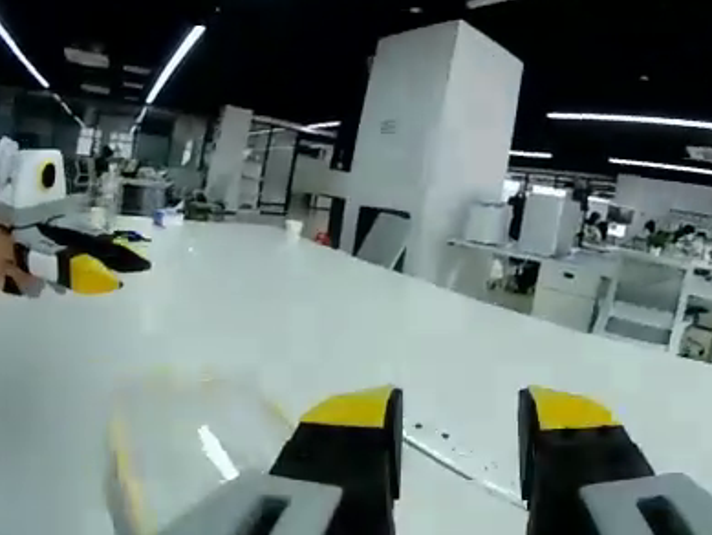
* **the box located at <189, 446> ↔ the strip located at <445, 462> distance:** 10.0 inches
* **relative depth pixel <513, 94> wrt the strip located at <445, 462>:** 117.8 inches
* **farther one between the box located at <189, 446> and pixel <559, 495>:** the box located at <189, 446>
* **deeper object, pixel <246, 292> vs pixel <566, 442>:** pixel <246, 292>
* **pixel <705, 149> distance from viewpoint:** 132.1 inches
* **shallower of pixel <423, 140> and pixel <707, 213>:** pixel <423, 140>
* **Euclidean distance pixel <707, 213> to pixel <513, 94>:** 133.5 inches
